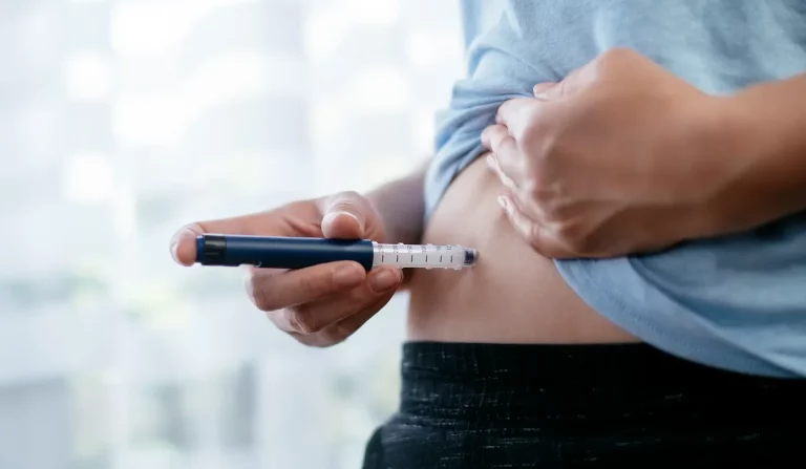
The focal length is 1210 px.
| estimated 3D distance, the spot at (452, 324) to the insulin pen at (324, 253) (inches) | 3.4 |
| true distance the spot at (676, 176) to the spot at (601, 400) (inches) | 4.4 |
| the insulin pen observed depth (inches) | 23.3 |
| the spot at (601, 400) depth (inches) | 22.1 |
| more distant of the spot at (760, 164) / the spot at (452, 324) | spot at (452, 324) |
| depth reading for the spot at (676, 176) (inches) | 20.6 |
